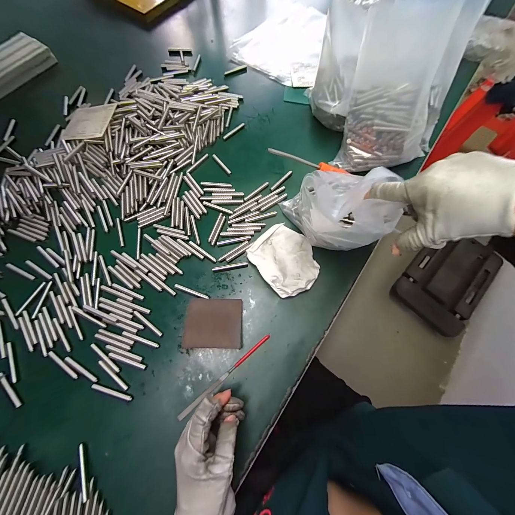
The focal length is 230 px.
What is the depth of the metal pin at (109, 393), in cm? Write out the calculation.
Edges: (91, 386), (132, 399)
Actual size ~ 5.9 cm
Apparent size = sqrt((132 - 91)**2 + (399 - 386)**2) = 43 px
Depth = focal length * actual size / apparent size = 230 * 5.9 / 43 = 31.6 cm
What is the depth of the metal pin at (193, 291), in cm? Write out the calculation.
Edges: (174, 285), (208, 298)
Actual size ~ 5.9 cm
Apparent size = sqrt((208 - 174)**2 + (298 - 285)**2) = 36 px
Depth = focal length * actual size / apparent size = 230 * 5.9 / 36 = 37.7 cm
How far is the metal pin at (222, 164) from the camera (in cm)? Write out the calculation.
Edges: (212, 154), (230, 174)
Actual size ~ 5.4 cm
Apparent size = sqrt((230 - 212)**2 + (174 - 154)**2) = 27 px
Depth = focal length * actual size / apparent size = 230 * 5.4 / 27 = 46.0 cm
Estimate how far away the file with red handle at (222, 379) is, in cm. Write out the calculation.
Edges: (178, 420), (269, 336)
Actual size ~ 17.6 cm
Apparent size = sqrt((269 - 178)**2 + (420 - 336)**2) = 124 px
Depth = focal length * actual size / apparent size = 230 * 17.6 / 124 = 32.6 cm
